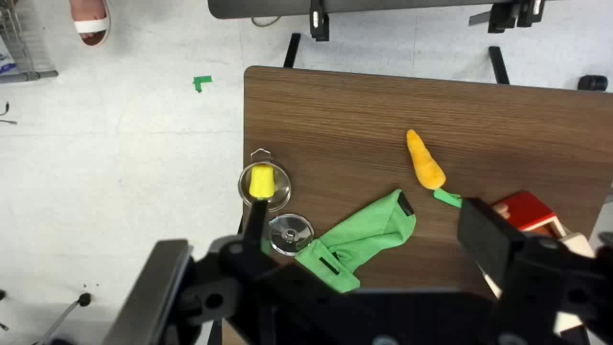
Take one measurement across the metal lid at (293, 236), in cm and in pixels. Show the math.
Actual size ≈ 8.5 cm
Endpoints: (276, 217), (303, 248)
Size in pixels = √((303 - 276)² + (248 - 217)²) = 41 px
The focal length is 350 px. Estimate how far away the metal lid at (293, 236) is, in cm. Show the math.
Depth = focal length · actual size / size in pixels = 350 · 8.5 / 41 = 72.6 cm
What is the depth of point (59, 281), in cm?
202.4
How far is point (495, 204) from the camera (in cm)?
62.4
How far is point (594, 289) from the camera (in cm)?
11.1
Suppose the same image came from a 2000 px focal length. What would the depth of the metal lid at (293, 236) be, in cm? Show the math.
Depth = focal length · actual size / size in pixels = 2000 · 8.5 / 41 = 414.6 cm
